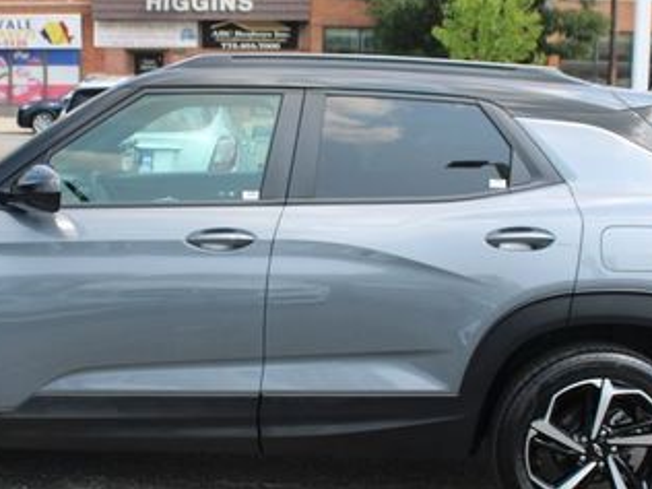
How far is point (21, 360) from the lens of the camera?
13.2 ft

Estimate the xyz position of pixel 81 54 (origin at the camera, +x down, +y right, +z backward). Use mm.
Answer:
(-6970, -8976, -41117)

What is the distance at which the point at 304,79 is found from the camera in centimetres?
426

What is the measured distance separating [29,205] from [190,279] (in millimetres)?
650

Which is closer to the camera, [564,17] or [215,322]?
[215,322]

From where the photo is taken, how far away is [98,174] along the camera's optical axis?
13.8 ft

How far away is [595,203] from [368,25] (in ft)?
122

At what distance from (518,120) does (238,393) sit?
56.6 inches

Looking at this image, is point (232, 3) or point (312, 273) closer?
point (312, 273)

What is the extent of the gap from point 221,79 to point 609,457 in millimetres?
1977

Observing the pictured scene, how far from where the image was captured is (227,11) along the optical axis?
40.8 m

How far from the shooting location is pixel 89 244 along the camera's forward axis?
13.2 feet

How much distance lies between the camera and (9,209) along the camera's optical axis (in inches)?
161

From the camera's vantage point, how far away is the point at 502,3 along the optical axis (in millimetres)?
28587

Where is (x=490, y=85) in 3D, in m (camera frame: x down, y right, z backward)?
(-0.60, 0.61, -4.32)

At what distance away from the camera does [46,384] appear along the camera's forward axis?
405 cm

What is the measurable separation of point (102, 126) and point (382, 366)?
1365mm

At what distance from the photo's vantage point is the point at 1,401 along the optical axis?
4.07 meters

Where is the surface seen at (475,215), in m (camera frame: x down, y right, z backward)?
(-0.10, 0.53, -4.08)

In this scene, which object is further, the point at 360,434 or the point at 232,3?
the point at 232,3

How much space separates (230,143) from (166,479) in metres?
1.46
